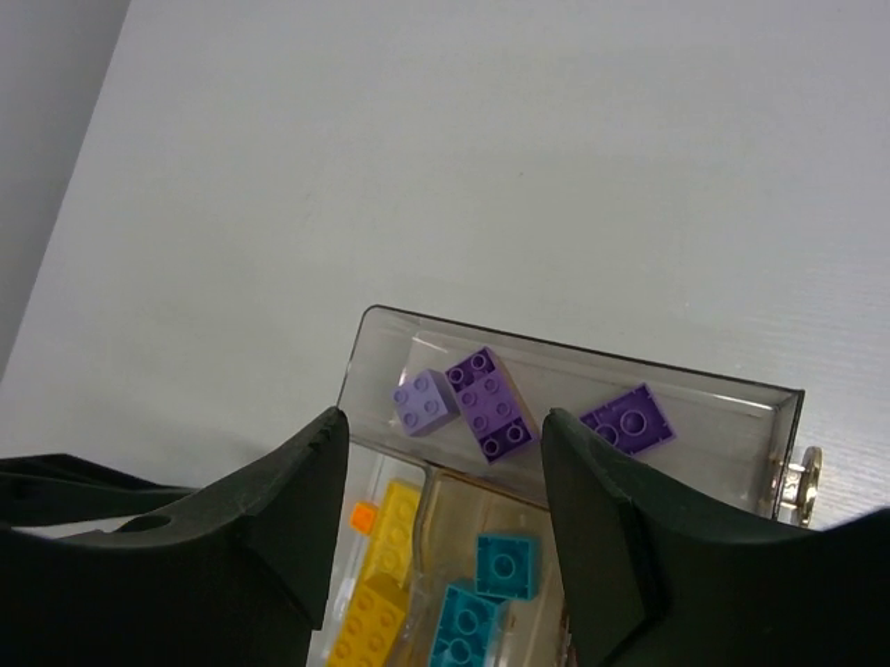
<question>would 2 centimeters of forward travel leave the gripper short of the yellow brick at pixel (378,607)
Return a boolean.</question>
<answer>false</answer>
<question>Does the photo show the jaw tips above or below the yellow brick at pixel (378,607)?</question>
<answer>above</answer>
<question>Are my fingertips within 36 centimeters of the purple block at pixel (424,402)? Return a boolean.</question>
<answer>true</answer>
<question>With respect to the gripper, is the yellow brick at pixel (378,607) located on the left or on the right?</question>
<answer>left</answer>
